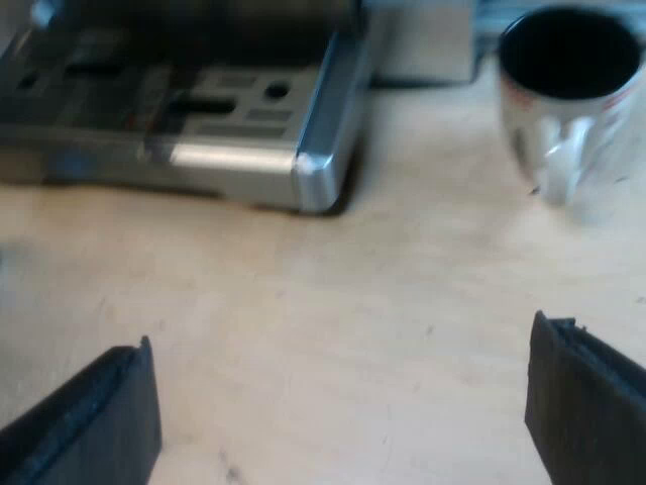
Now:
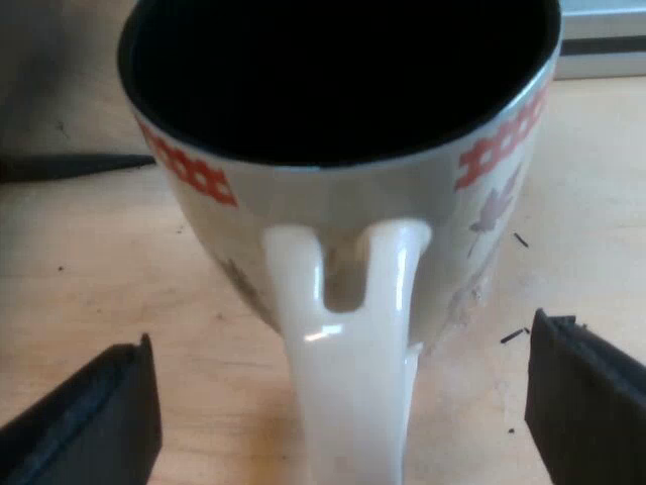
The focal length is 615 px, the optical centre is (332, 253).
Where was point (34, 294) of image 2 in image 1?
[399, 146]
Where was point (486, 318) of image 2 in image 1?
[609, 176]
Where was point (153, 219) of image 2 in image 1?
[451, 117]
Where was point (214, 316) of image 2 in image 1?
[481, 163]
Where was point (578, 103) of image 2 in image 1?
out of view
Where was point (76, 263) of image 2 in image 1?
[416, 134]
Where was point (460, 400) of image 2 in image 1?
[590, 206]
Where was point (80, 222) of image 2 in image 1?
[416, 115]
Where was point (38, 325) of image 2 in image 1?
[403, 159]
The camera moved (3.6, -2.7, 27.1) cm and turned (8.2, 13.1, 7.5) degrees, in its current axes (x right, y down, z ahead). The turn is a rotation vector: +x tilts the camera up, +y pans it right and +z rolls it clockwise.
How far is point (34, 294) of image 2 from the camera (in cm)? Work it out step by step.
Same point in image 1: (399, 146)
Lens distortion: small
Without the rotation = (399, 146) rotated by (-8.2, -13.1, -7.5) degrees = (249, 236)
Disparity in x = 249 - 34 = 215 px
Pixels from centre = 249 - 332 = -83 px
Depth = (focal length × move right - pixels from centre × move ahead) / disparity = (615 × 3.6 - (-83) × 27.1) / 215 = (2214 - (-2249.3)) / 215 = 4463.3 / 215 = 20.8 cm
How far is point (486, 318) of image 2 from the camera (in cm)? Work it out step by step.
Same point in image 1: (609, 176)
Lens distortion: small
Without the rotation = (609, 176) rotated by (-8.2, -13.1, -7.5) degrees = (446, 243)
Disparity in y = 243 - 318 = -75 px
Pixels from centre = 243 - 253 = -10 px
Depth = (focal length × move down - pixels from centre × move ahead) / disparity = (615 × (-2.7) - (-10) × 27.1) / (-75) = (-1660.5 - (-271)) / (-75) = -1389.5 / (-75) = 18.5 cm
